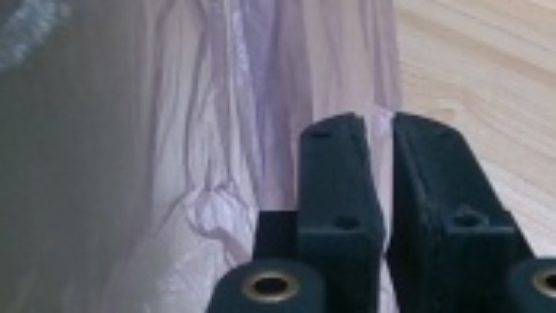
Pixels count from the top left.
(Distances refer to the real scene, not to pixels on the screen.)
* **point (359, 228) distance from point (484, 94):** 178 millimetres
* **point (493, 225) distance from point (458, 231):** 4 millimetres
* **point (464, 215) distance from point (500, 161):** 158 millimetres
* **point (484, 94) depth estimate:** 242 millimetres
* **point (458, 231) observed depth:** 75 millimetres
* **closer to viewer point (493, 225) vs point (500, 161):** point (493, 225)
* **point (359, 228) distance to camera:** 79 millimetres
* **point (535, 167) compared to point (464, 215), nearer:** point (464, 215)
